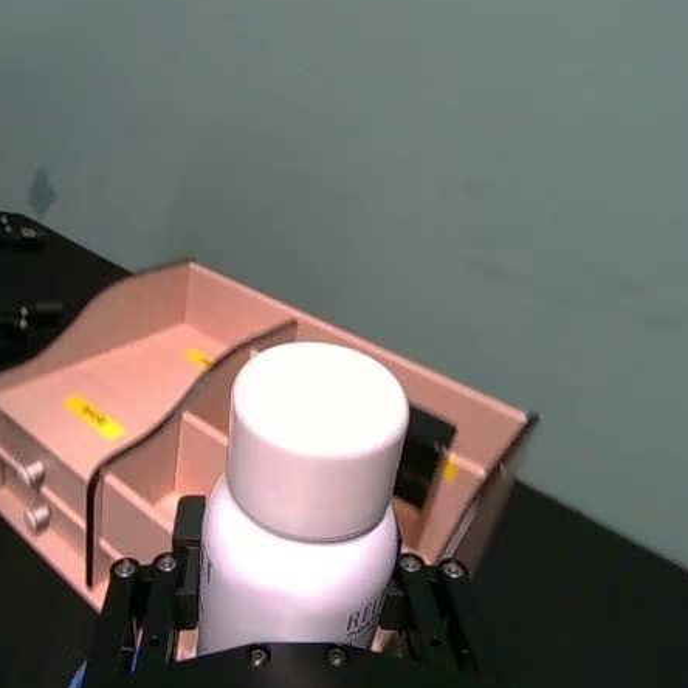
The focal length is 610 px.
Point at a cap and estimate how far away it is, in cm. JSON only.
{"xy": [319, 412], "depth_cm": 11.3}
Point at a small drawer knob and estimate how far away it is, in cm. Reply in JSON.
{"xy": [37, 518], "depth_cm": 37.3}
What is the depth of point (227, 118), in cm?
62.9
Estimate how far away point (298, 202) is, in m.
0.600
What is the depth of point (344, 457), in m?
0.106
